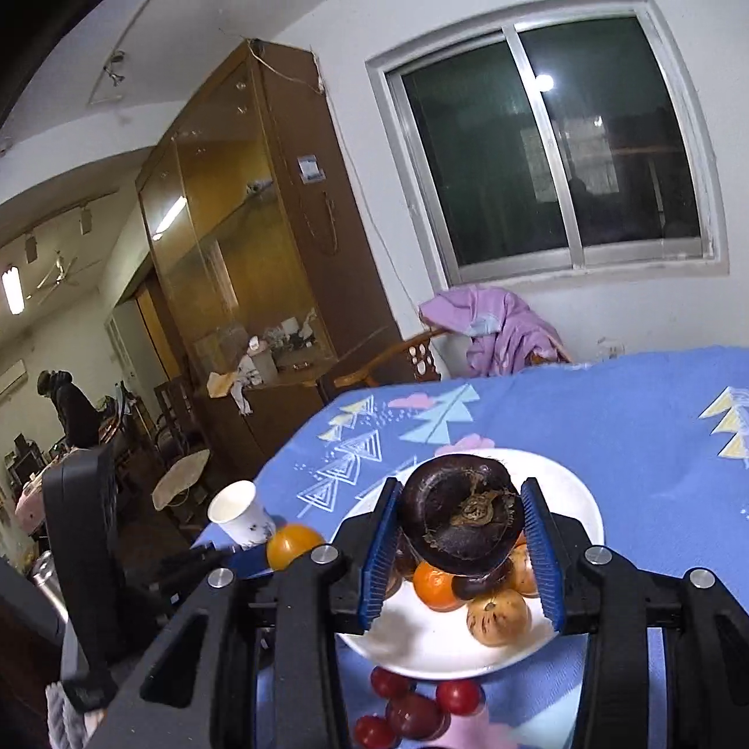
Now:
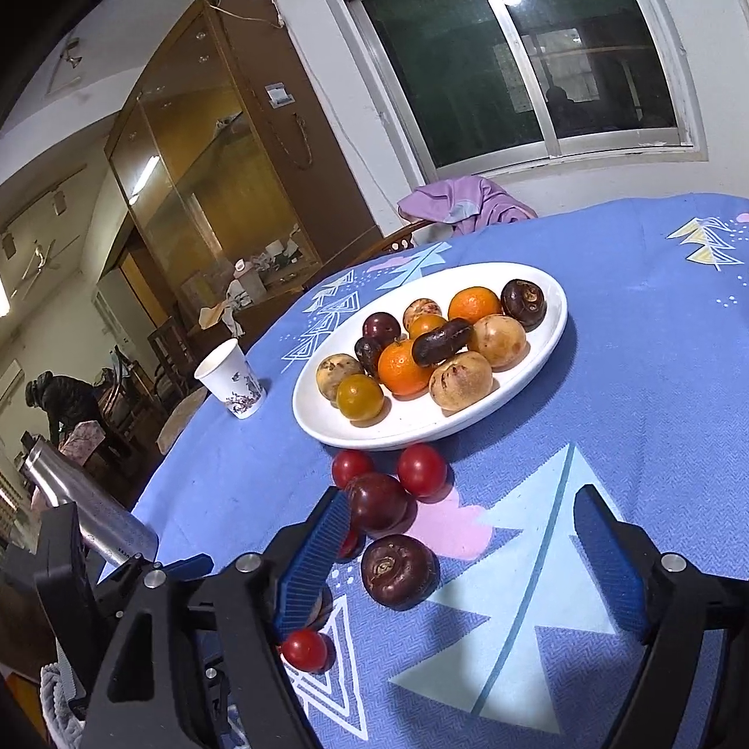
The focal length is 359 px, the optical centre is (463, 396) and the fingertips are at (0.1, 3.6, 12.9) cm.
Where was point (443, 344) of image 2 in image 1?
[485, 587]
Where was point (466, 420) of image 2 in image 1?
[502, 665]
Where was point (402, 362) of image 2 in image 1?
[439, 583]
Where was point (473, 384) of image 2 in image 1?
[511, 630]
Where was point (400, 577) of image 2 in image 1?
out of view
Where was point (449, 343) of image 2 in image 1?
[490, 587]
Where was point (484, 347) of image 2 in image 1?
[521, 583]
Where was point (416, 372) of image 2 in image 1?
[452, 594]
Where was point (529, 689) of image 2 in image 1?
out of view
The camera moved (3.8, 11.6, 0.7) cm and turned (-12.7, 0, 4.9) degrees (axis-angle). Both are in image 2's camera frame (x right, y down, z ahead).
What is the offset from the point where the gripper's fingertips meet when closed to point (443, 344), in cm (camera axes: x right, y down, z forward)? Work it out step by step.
In image 1: (485, 587)
Lens distortion: too large to triangulate
Estimated depth: about 24.4 cm
Right of the camera = (x - centre x) * depth / focal length = (443 - 463) * 24.4 / 359 = -1.4 cm
Down from the camera = (y - centre y) * depth / focal length = (344 - 396) * 24.4 / 359 = -3.5 cm
From the fingertips = (right, down, depth) - fingertips = (-1.4, -3.5, 24.4) - (0.1, 3.6, 12.9) = (-1.5, -7.1, 11.5) cm
Between the fingers? no
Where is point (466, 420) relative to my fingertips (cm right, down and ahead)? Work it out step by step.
In image 1: (502, 665)
Lens distortion: too large to triangulate
Estimated depth: about 21.1 cm
Right of the camera = (x - centre x) * depth / focal length = (466 - 463) * 21.1 / 359 = 0.2 cm
Down from the camera = (y - centre y) * depth / focal length = (420 - 396) * 21.1 / 359 = 1.4 cm
From the fingertips = (right, down, depth) - fingertips = (0.2, 1.4, 21.1) - (0.1, 3.6, 12.9) = (0.1, -2.2, 8.2) cm
Between the fingers? no
